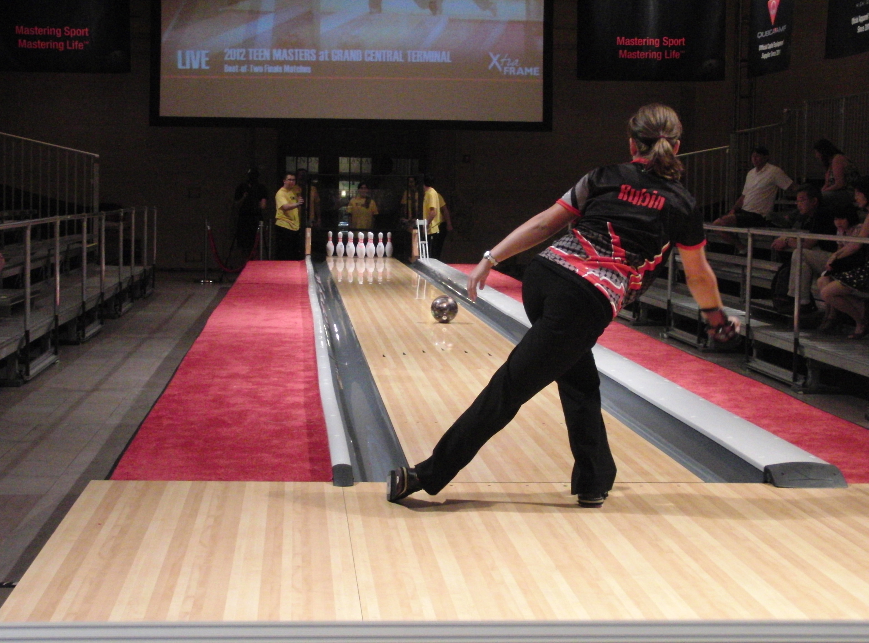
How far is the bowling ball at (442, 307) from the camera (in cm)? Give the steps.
Edges: (444, 295), (444, 323)
True span: about 19.7 cm
Span in the image = 323 - 295 = 28 px
Focal length: about 1000 px
Distance = focal length * true span / span in the image = 1000 * 19.7 / 28 = 703.6 cm
